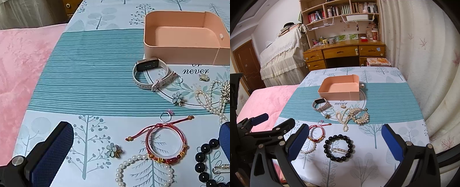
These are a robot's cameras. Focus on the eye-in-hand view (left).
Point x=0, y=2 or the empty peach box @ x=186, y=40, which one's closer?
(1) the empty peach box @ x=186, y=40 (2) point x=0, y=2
(1) the empty peach box @ x=186, y=40
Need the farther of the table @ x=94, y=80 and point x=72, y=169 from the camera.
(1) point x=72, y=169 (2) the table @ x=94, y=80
(2) the table @ x=94, y=80
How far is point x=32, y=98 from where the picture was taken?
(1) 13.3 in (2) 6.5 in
(1) 13.3 in
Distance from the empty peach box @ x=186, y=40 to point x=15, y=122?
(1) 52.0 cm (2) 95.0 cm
(1) 52.0 cm
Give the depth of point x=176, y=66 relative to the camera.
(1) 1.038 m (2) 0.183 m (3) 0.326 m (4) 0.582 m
(3) 0.326 m
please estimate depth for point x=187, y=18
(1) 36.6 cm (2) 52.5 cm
(1) 36.6 cm
